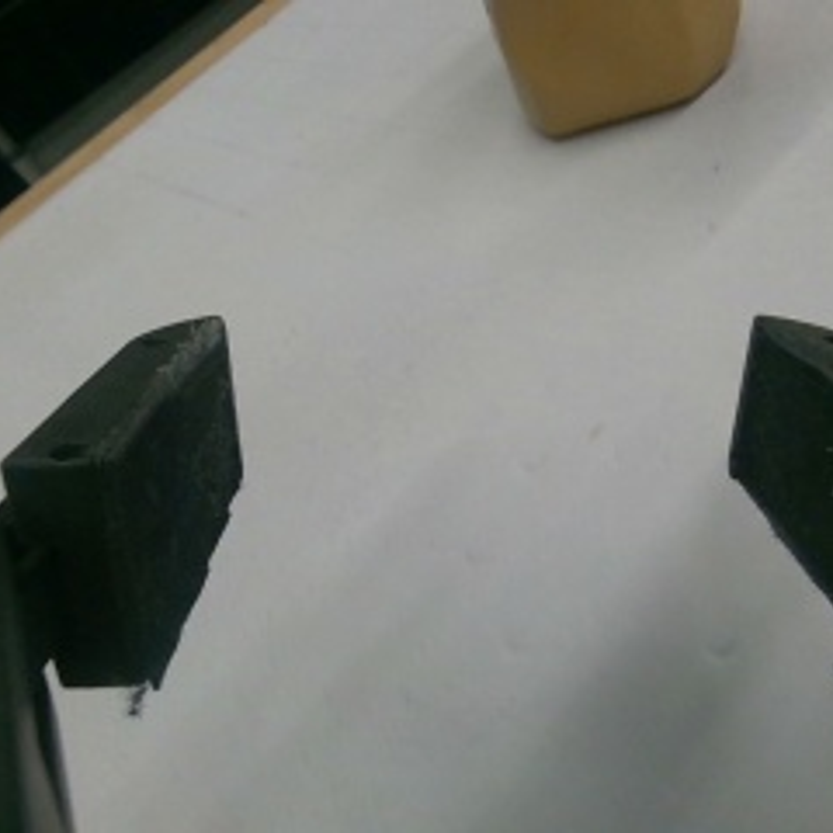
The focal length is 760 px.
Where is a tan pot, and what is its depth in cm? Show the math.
Position in the image: (612, 60)
Edge pixels: (508, 67), (723, 67)
Size in the image = 723 − 508 = 215 px
True size ≈ 6.2 cm
Distance from the camera = focal length × true size / size in the image = 760 × 6.2 / 215 = 21.9 cm
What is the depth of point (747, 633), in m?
0.125
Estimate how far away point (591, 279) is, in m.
0.191
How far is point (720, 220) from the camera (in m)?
0.187
